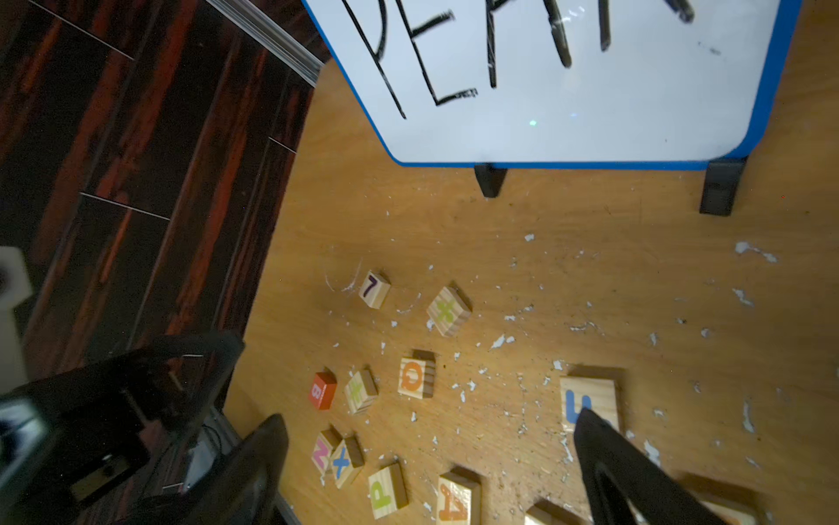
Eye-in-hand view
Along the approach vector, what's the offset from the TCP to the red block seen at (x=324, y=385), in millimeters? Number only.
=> 176
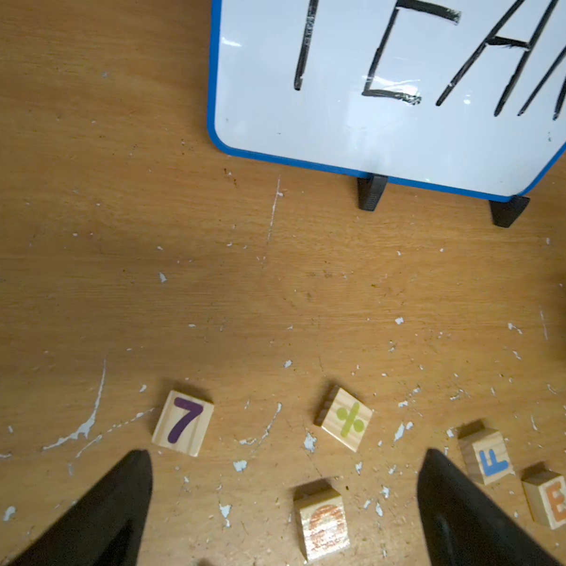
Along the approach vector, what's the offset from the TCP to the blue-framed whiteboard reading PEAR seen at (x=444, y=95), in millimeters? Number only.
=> 203
